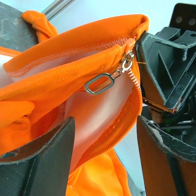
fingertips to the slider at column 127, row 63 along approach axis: 2.5 cm
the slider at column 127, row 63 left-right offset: right 1.7 cm
